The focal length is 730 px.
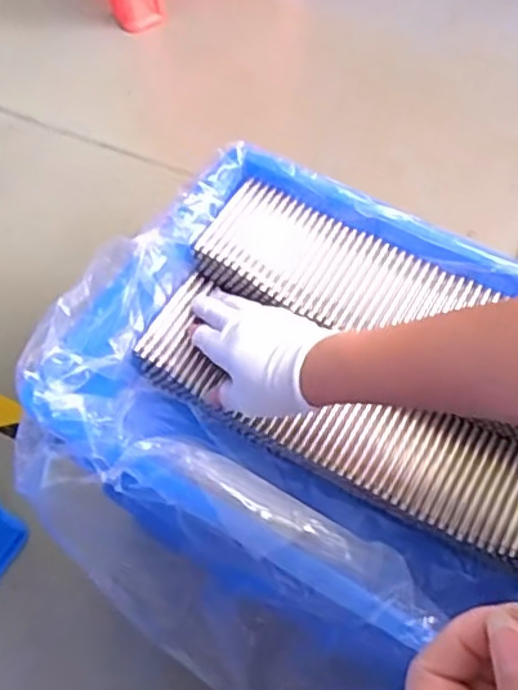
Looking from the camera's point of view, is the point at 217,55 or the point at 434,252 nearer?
the point at 434,252

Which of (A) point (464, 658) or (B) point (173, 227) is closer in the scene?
(A) point (464, 658)

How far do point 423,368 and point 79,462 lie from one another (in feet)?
0.832

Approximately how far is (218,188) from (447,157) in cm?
50.1

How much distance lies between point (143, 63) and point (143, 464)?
0.876 m

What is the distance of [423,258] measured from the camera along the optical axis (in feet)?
2.014

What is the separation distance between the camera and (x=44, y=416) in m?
0.547

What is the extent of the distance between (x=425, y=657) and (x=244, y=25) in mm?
1154

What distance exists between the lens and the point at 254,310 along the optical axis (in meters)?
0.612

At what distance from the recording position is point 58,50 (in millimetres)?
1188

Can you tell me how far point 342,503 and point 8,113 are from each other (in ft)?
2.837

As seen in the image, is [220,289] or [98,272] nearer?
[98,272]

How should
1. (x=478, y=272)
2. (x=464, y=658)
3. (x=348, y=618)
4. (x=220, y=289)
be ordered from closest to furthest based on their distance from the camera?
(x=464, y=658)
(x=348, y=618)
(x=478, y=272)
(x=220, y=289)

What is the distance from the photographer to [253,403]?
56.2 centimetres

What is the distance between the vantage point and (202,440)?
64.7 cm

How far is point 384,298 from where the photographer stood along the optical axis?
2.013 feet

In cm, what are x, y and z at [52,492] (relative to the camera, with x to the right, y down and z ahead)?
(-14.7, 10.5, 53.8)

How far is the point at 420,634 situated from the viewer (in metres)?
0.448

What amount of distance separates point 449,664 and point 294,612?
0.803 feet

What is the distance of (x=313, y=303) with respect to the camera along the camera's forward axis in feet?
2.030

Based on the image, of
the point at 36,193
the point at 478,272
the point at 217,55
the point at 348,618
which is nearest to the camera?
the point at 348,618

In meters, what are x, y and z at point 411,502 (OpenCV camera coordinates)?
(0.118, 0.122, 0.561)

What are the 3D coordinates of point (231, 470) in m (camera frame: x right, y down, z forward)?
(-0.019, 0.088, 0.517)
